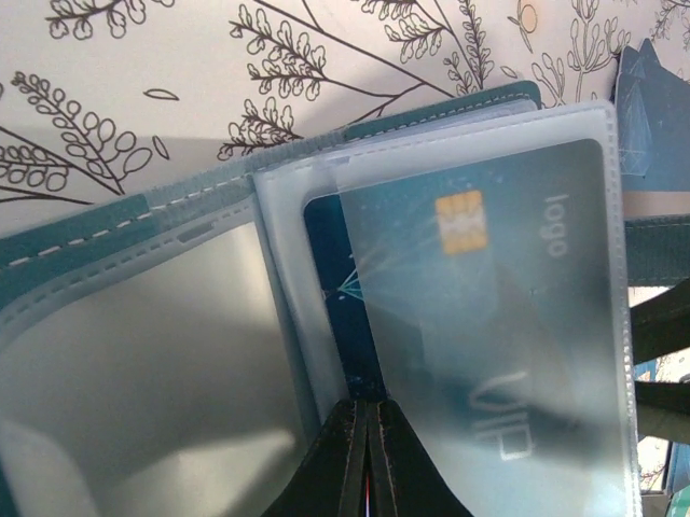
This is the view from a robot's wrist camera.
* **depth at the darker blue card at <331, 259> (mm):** 83
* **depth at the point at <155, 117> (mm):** 73
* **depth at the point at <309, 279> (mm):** 84
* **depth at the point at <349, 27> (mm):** 90
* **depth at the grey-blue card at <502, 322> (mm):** 88
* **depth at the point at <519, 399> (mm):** 93
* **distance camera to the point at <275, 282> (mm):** 84
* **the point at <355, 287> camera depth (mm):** 85
